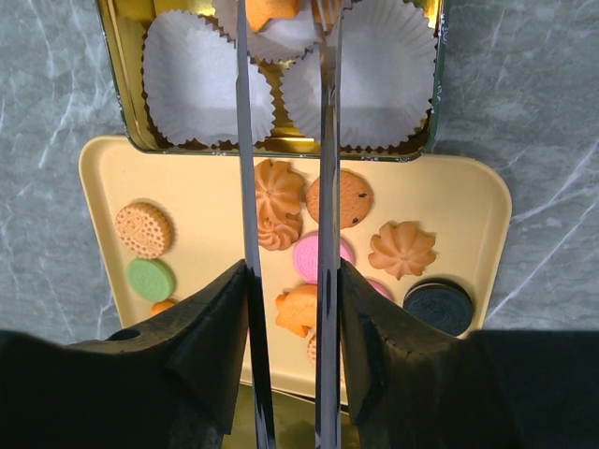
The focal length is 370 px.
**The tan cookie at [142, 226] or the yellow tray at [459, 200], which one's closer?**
the yellow tray

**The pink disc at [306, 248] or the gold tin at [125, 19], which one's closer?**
the gold tin

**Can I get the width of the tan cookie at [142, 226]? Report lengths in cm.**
roughly 4.7 cm

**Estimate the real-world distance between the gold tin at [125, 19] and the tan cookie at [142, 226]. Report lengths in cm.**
roughly 14.9 cm

